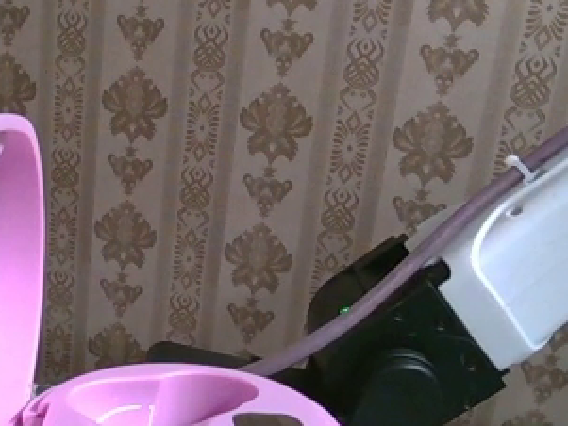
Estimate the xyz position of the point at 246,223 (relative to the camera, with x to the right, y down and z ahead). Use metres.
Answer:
(-0.038, 0.011, 0.727)

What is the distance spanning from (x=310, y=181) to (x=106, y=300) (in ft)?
0.833

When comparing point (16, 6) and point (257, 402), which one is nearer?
point (257, 402)

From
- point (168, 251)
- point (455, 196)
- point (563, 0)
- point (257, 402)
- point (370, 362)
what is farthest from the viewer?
point (168, 251)

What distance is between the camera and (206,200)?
2.392ft

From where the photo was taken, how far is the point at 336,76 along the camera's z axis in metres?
0.685

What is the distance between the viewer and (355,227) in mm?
712

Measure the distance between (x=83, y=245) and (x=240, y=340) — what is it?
0.633ft

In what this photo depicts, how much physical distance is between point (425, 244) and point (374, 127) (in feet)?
1.245

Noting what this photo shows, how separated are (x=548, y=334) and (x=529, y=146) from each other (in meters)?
0.390

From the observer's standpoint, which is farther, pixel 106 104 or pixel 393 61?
pixel 106 104

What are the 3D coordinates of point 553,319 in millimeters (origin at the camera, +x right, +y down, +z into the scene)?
(107, 43, 312)

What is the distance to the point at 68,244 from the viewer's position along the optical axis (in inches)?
30.08

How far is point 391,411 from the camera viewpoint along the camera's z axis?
0.977 feet

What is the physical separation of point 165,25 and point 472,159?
307 millimetres

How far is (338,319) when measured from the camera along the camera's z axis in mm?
313

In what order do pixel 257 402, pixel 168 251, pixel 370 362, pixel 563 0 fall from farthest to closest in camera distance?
pixel 168 251
pixel 563 0
pixel 370 362
pixel 257 402

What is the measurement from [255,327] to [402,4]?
333 mm

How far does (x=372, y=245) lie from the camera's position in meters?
0.714

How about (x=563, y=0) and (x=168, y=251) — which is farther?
(x=168, y=251)

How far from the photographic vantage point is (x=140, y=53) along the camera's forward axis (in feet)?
2.321

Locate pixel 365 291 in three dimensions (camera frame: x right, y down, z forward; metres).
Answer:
(0.034, 0.034, 0.327)

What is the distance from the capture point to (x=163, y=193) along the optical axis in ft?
2.409
